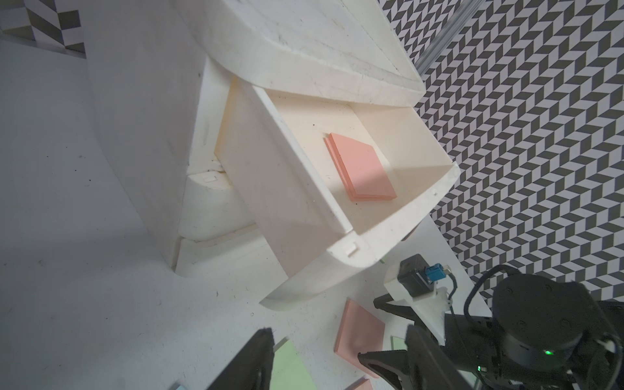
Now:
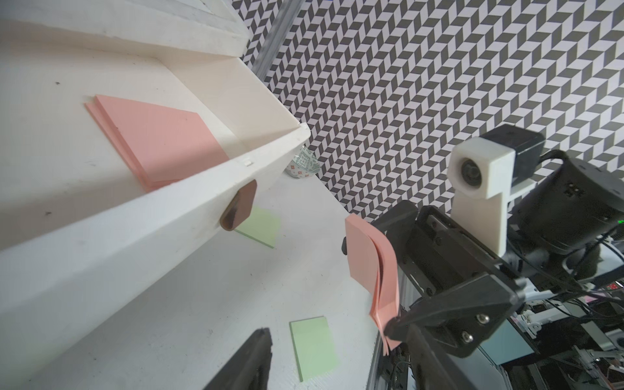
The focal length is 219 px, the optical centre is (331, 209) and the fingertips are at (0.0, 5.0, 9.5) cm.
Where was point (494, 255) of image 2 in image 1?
out of view
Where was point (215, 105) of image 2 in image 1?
[383, 141]
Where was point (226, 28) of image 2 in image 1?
[415, 88]
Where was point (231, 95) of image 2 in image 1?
[397, 134]
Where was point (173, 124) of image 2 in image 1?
[363, 154]
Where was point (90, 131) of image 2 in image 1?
[326, 156]
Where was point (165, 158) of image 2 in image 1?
[361, 179]
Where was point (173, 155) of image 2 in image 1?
[364, 177]
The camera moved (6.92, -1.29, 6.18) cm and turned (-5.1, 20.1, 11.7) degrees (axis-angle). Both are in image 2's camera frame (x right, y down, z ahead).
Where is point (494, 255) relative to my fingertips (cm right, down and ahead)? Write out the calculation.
Match in image 1: out of view, so can't triangulate
Depth ≈ 16.6 cm
Right of the camera ≈ 12.3 cm
Down from the camera ≈ 3.2 cm
Offset = (right, down, depth) - fingertips = (12.3, 3.2, 16.6) - (0.0, 5.0, 9.5) = (12.3, -1.8, 7.1) cm
Between the fingers? no
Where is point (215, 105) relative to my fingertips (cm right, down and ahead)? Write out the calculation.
Match in image 1: (383, 141)
Lens distortion: small
Without the rotation = (383, 141) rotated by (5.1, -20.1, -11.7) degrees = (289, 118)
Parallax in x = 289 - 215 = 74 px
Pixels from centre = 289 - 331 = -42 px
Depth = (focal length * move right - pixels from centre * move ahead) / parallax = (219 * 6.92 - (-42) * 6.18) / 74 = (1515.48 - (-259.56)) / 74 = 1775.04 / 74 = 24.0 cm
Right of the camera ≈ -12.7 cm
Down from the camera ≈ -10.9 cm
Offset = (right, down, depth) - fingertips = (-12.7, -10.9, 24.0) - (0.0, 5.0, 9.5) = (-12.7, -15.9, 14.5) cm
Between the fingers? no
